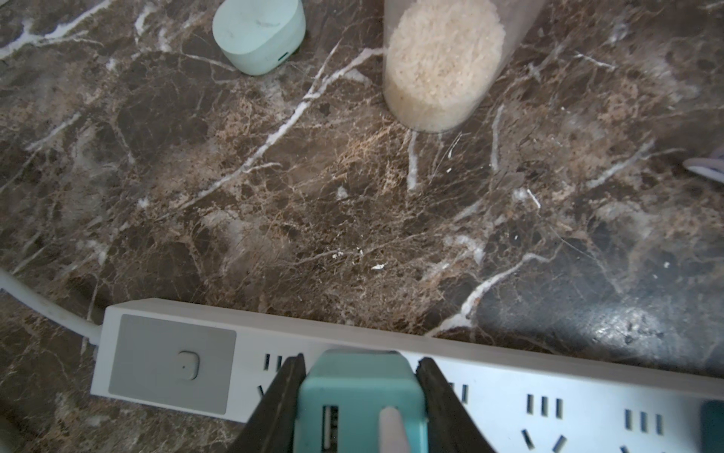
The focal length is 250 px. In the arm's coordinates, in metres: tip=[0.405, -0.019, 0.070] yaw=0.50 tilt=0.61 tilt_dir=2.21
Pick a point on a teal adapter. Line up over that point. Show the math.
Teal adapter: at (359, 391)
Spot straight below the gripper: (359, 369)
Error right in the picture ≈ 0.002 m
Error up in the picture ≈ 0.002 m
Picture right, in the arm's axes = (cos(yaw), sin(yaw)) = (cos(0.50), sin(0.50)) = (0.878, 0.479)
Picture up, in the arm's axes = (-sin(yaw), cos(yaw)) = (-0.479, 0.878)
Move = error right * picture right + error up * picture up = 0.002 * (0.878, 0.479) + 0.002 * (-0.479, 0.878) = (0.001, 0.003) m
Goal = tip + move = (0.405, -0.019) + (0.001, 0.003) = (0.406, -0.016) m
Distance to move = sqrt(0.001^2 + 0.003^2) = 0.003 m
Lined up before moving (within 0.02 m)? 0.003 < 0.02, so yes
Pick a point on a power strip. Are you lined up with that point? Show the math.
Power strip: at (549, 380)
Spot straight below the gripper: (359, 369)
Error right in the picture ≈ 0.086 m
Error up in the picture ≈ -0.014 m
Picture right, in the arm's axes = (cos(yaw), sin(yaw)) = (cos(0.50), sin(0.50)) = (0.878, 0.479)
Picture up, in the arm's axes = (-sin(yaw), cos(yaw)) = (-0.479, 0.878)
Move = error right * picture right + error up * picture up = 0.086 * (0.878, 0.479) + (-0.014) * (-0.479, 0.878) = (0.082, 0.029) m
Goal = tip + move = (0.405, -0.019) + (0.082, 0.029) = (0.487, 0.010) m
Distance to move = sqrt(0.082^2 + 0.029^2) = 0.087 m
Lined up (within 0.02 m)? 0.087 >= 0.02, so no
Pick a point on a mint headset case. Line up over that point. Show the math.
Mint headset case: at (259, 34)
Spot straight below the gripper: (359, 369)
Error right in the picture ≈ -0.063 m
Error up in the picture ≈ 0.167 m
Picture right, in the arm's axes = (cos(yaw), sin(yaw)) = (cos(0.50), sin(0.50)) = (0.878, 0.479)
Picture up, in the arm's axes = (-sin(yaw), cos(yaw)) = (-0.479, 0.878)
Move = error right * picture right + error up * picture up = -0.063 * (0.878, 0.479) + 0.167 * (-0.479, 0.878) = (-0.135, 0.116) m
Goal = tip + move = (0.405, -0.019) + (-0.135, 0.116) = (0.270, 0.097) m
Distance to move = sqrt((-0.135)^2 + 0.116^2) = 0.178 m
Lined up before moving (within 0.02 m)? 0.178 >= 0.02, so no
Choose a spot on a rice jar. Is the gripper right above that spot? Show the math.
Rice jar: at (442, 67)
Spot straight below the gripper: (359, 369)
Error right in the picture ≈ 0.039 m
Error up in the picture ≈ 0.122 m
Picture right, in the arm's axes = (cos(yaw), sin(yaw)) = (cos(0.50), sin(0.50)) = (0.878, 0.479)
Picture up, in the arm's axes = (-sin(yaw), cos(yaw)) = (-0.479, 0.878)
Move = error right * picture right + error up * picture up = 0.039 * (0.878, 0.479) + 0.122 * (-0.479, 0.878) = (-0.024, 0.126) m
Goal = tip + move = (0.405, -0.019) + (-0.024, 0.126) = (0.381, 0.107) m
Distance to move = sqrt((-0.024)^2 + 0.126^2) = 0.128 m
Lined up (within 0.02 m)? 0.128 >= 0.02, so no
